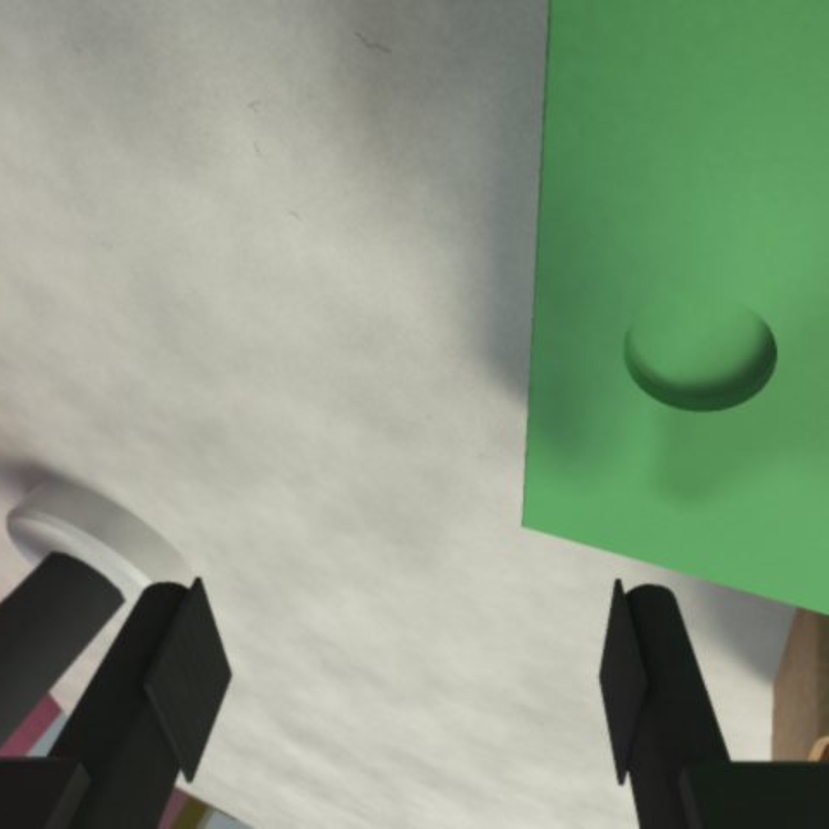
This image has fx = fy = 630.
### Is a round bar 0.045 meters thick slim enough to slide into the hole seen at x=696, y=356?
No.

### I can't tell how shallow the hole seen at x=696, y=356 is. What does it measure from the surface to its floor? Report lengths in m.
0.003 meters.

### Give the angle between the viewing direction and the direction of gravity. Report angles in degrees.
50 deg.

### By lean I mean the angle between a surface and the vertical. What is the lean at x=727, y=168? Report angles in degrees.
90 deg.

